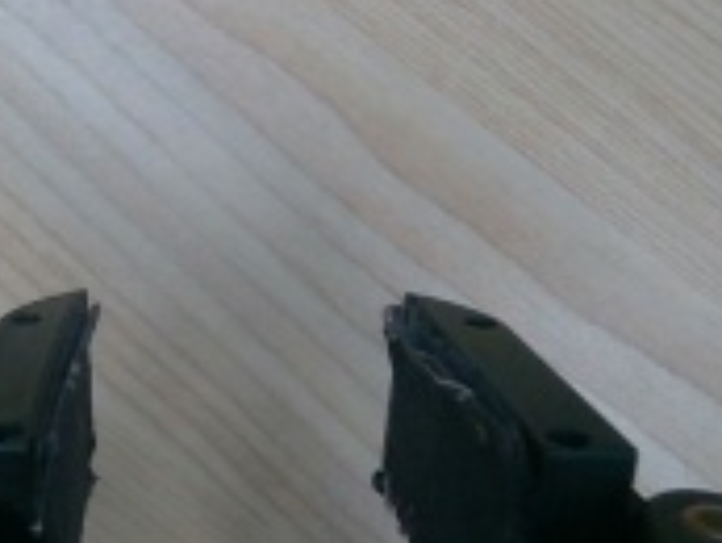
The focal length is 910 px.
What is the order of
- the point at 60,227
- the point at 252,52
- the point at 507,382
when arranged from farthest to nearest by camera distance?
the point at 252,52, the point at 60,227, the point at 507,382

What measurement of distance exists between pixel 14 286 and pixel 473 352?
3.67 inches

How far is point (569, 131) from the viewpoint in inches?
7.52

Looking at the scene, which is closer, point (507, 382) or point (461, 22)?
point (507, 382)

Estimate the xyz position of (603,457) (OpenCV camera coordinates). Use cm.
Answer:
(1.8, 1.5, 7.7)

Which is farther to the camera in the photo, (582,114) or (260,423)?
(582,114)

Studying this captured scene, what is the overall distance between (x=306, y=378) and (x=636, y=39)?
3.88 inches

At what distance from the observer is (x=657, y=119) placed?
0.197 meters

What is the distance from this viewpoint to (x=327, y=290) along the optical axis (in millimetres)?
168

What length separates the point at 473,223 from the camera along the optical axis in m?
0.180

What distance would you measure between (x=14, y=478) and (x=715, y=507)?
5.6 centimetres

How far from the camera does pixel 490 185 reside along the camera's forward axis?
183mm

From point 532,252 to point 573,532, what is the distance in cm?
10.7

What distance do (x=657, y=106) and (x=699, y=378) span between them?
0.178ft

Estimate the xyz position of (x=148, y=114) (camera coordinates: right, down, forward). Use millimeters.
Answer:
(-40, -29, 168)

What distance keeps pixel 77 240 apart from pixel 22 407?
88 millimetres

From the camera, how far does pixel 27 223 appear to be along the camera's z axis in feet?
0.511

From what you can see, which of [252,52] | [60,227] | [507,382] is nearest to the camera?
[507,382]

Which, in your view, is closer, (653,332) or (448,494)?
(448,494)

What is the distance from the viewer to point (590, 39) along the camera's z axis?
0.652 ft

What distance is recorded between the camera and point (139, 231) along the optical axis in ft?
0.529

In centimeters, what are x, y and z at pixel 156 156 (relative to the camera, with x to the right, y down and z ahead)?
(-3.8, -2.1, 16.6)

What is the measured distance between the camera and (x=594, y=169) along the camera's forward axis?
0.190m
